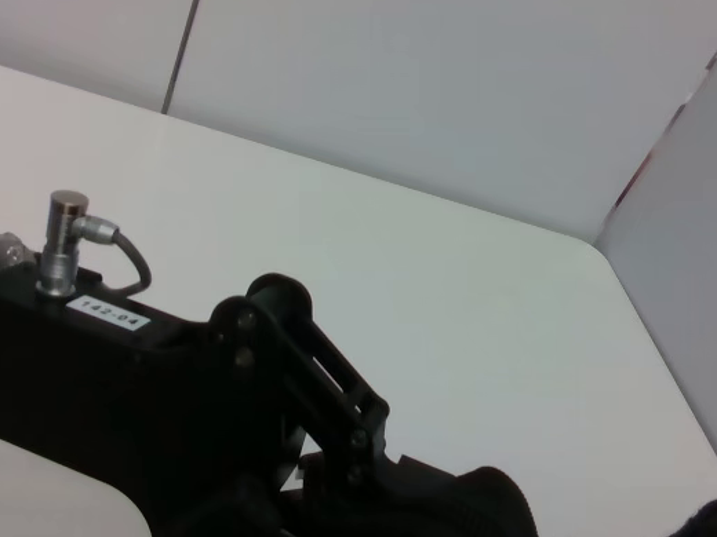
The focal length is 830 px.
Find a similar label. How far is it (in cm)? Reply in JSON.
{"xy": [113, 316], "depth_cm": 23.9}
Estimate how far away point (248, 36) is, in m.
0.625
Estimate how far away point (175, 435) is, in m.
0.229
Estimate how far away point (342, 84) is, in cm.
65.8
